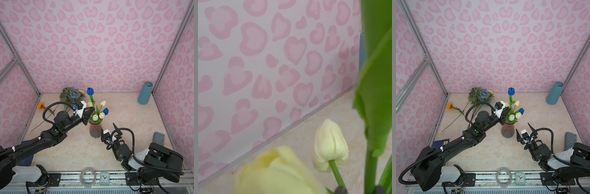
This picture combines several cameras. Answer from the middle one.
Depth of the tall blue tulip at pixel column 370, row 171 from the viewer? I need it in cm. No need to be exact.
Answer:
10
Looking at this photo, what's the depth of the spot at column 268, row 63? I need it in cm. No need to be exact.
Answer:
60
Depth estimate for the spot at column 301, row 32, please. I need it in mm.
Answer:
626
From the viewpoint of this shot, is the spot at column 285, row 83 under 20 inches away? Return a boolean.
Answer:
false
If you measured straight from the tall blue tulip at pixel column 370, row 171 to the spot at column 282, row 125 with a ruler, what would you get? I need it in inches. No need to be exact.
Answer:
23
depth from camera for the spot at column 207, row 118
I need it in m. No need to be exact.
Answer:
0.56
